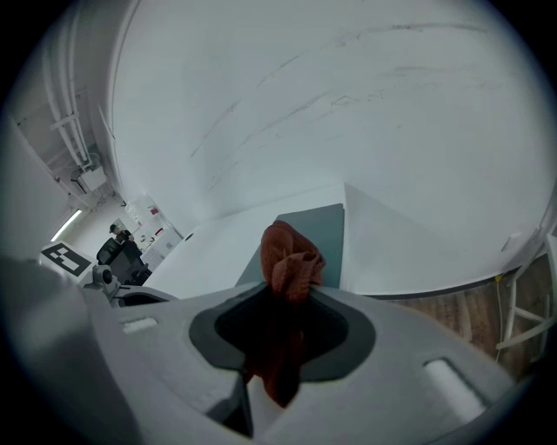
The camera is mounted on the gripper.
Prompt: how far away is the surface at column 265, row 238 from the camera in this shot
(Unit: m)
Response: I'd say 0.129 m.

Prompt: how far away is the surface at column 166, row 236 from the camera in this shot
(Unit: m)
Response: I'd say 1.190 m.

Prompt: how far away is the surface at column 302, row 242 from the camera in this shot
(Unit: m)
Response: I'd say 0.123 m.

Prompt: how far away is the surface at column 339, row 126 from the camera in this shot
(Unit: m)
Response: I'd say 0.237 m.

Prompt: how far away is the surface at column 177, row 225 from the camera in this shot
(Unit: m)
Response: I'd say 1.128 m.

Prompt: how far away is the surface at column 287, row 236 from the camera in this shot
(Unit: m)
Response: I'd say 0.124 m.

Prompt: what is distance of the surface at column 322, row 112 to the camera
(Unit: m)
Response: Close to 0.232 m.

